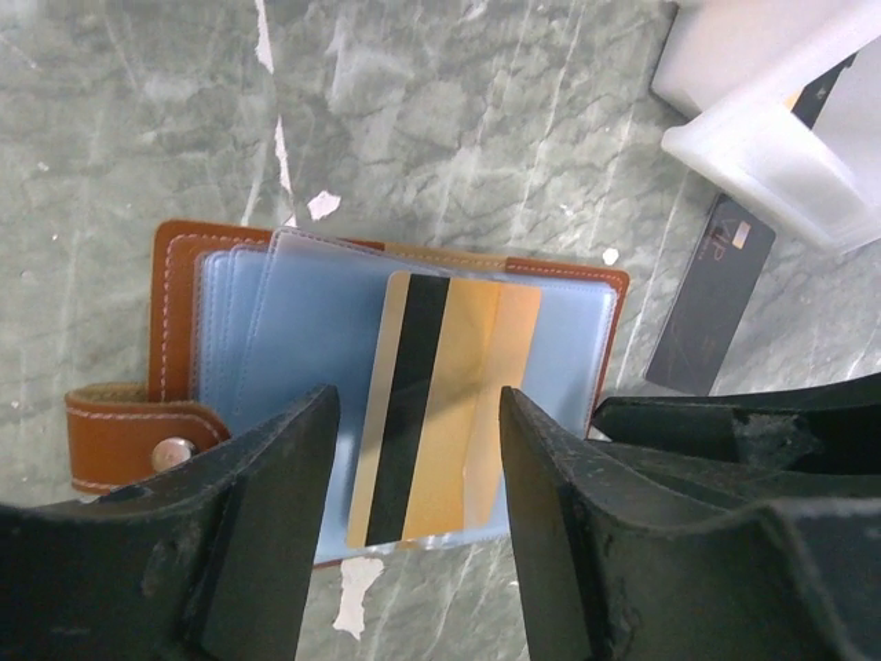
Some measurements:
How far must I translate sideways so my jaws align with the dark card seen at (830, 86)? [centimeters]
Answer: right: 16.3
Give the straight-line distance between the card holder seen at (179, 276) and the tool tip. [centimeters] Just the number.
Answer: 7.4
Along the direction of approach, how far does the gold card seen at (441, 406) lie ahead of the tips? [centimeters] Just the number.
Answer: 0.7
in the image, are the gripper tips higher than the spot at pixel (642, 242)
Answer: No
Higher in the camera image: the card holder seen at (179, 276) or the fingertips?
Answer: The card holder seen at (179, 276)
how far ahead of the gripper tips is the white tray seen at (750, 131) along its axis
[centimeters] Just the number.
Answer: 6.7
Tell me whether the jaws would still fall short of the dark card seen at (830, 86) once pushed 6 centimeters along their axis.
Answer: Yes
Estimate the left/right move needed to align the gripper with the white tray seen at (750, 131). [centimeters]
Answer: right: 9.0
